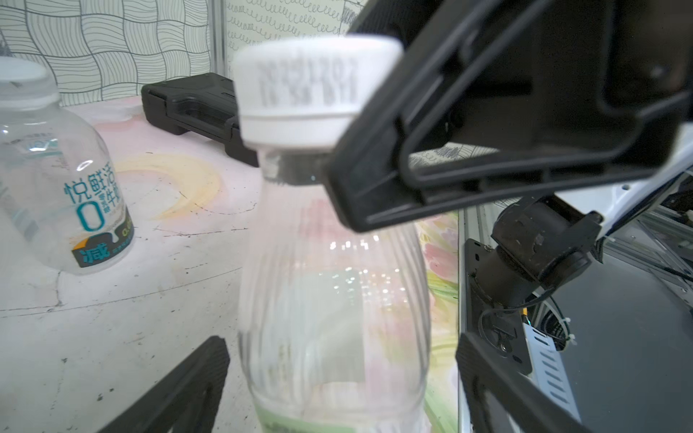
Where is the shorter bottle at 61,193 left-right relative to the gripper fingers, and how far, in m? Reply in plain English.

With respect to the gripper tips, the lateral displacement of the shorter bottle at 61,193 is 0.213 metres left.

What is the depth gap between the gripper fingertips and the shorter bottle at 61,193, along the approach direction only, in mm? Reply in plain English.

The approach-axis offset between the TCP and the shorter bottle at 61,193 is 107 millimetres.

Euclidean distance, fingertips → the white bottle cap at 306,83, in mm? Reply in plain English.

The gap from the gripper tips to the white bottle cap at 306,83 is around 89 millimetres.

